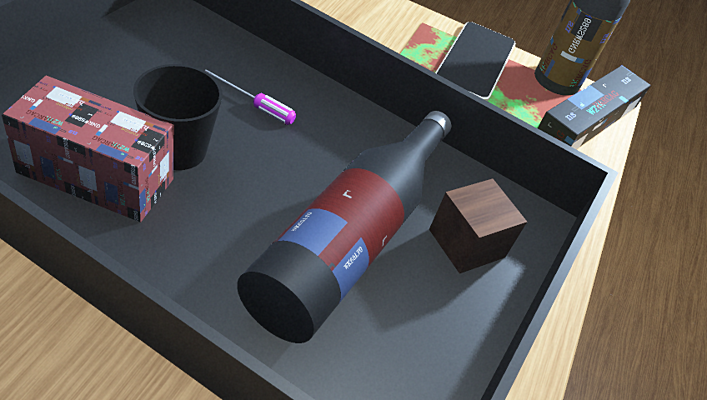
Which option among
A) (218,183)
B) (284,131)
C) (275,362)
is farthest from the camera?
(284,131)

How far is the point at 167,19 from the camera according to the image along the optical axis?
82.8cm

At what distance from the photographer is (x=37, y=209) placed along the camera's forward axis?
525 mm

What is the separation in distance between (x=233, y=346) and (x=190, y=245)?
6.39 inches

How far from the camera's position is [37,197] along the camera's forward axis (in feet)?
2.033

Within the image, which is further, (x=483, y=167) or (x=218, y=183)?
(x=483, y=167)

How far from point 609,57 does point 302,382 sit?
2.036 meters

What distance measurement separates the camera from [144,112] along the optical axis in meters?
0.614

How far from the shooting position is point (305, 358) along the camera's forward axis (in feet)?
1.862

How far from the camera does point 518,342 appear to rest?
0.543 meters

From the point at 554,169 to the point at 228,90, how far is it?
1.202 ft

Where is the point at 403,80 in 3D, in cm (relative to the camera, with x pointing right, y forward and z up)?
(5.5, 76.0, 13.3)

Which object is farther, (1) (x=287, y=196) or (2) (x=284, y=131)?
(2) (x=284, y=131)

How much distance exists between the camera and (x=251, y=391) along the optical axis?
0.495m

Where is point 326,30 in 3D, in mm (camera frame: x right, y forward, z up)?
(-31, 777, 193)

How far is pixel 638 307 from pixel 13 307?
140.6cm

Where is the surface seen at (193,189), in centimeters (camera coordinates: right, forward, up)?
(-15.6, 66.2, 1.0)

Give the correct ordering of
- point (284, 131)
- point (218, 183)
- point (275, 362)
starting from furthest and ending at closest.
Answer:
point (284, 131)
point (218, 183)
point (275, 362)

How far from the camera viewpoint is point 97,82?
73.2cm

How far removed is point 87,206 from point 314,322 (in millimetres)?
249

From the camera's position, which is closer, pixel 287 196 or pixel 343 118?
pixel 287 196

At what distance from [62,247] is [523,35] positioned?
78.36 inches

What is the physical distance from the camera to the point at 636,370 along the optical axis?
4.816 feet
